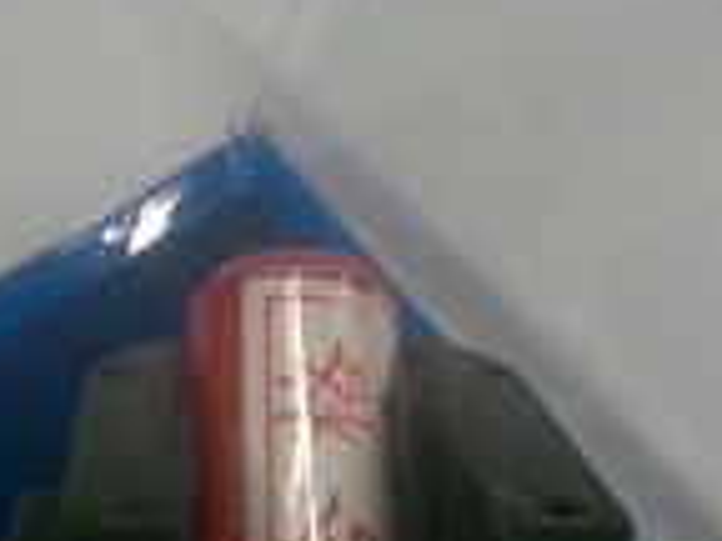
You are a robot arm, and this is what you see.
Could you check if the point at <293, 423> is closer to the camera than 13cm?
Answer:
yes
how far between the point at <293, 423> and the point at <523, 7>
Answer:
around 14.7cm
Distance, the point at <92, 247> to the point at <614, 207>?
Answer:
around 8.9cm
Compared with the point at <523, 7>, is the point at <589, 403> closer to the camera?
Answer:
yes
